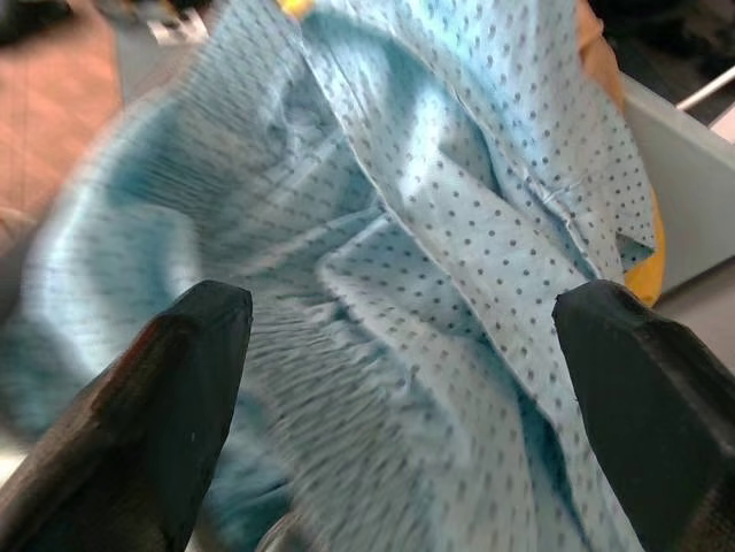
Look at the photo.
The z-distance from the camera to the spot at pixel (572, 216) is 155 mm.
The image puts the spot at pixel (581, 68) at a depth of 176 mm.
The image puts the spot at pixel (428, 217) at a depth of 154 mm.
